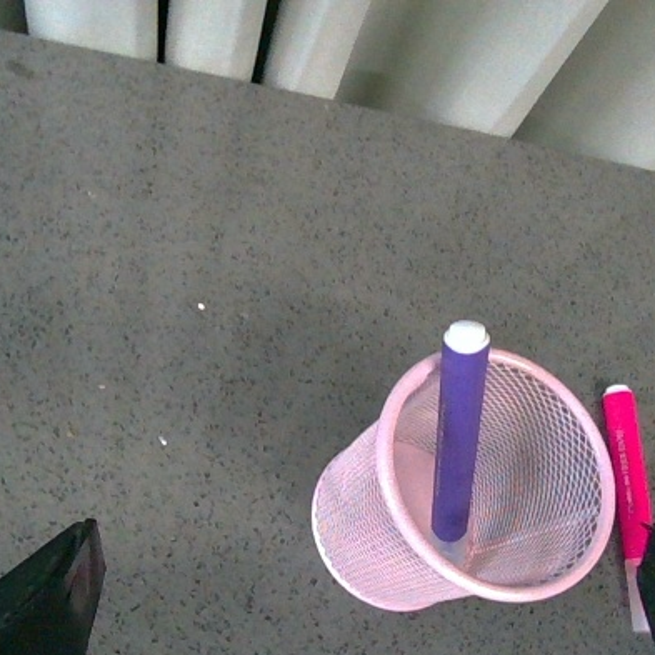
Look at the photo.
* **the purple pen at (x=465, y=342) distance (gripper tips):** 12 cm.
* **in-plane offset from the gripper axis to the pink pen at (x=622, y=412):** 16 cm right, 11 cm down.
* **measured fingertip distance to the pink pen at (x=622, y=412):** 31 cm.
